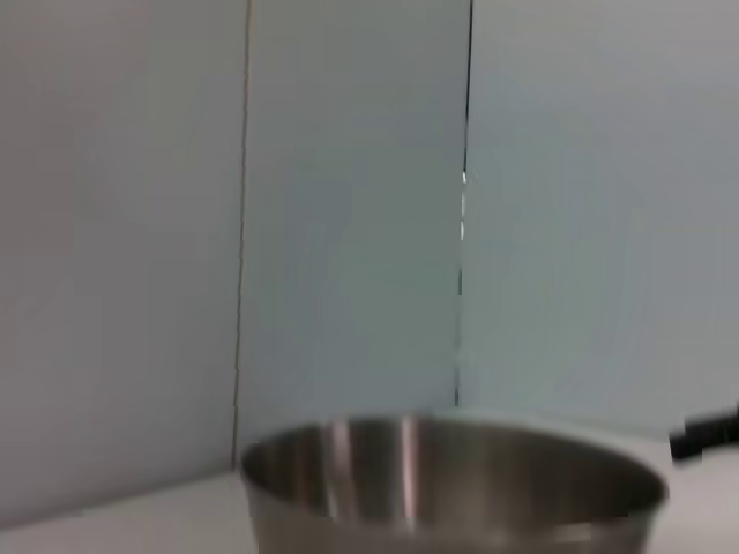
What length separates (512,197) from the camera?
917 millimetres

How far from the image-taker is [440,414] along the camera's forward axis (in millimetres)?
918

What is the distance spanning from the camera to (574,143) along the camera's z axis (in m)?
0.873

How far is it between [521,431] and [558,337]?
46.4cm

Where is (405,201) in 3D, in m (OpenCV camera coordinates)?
(0.053, -0.095, 0.850)

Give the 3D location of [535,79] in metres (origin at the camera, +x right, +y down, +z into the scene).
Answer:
(0.221, -0.257, 0.904)

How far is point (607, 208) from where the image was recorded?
2.786 ft

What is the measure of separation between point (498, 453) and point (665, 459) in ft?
1.239

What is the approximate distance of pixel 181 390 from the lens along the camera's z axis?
1.982 ft

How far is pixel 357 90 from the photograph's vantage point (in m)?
0.774

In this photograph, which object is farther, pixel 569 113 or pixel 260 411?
pixel 569 113

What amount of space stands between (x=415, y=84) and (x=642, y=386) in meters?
0.447

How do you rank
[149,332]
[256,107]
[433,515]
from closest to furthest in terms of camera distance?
[433,515]
[149,332]
[256,107]

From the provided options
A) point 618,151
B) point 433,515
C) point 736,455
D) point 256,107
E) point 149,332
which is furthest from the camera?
point 618,151

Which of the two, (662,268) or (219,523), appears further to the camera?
(662,268)

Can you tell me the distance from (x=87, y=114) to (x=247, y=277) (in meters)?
0.201

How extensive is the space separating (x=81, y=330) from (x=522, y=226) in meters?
0.572

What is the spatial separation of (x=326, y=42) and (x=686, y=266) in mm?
469

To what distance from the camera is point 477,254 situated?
943 mm

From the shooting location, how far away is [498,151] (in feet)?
3.048

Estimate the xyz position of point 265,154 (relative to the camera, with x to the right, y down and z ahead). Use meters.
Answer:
(-0.092, -0.120, 0.671)

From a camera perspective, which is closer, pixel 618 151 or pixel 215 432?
pixel 215 432

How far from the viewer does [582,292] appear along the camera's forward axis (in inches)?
34.02
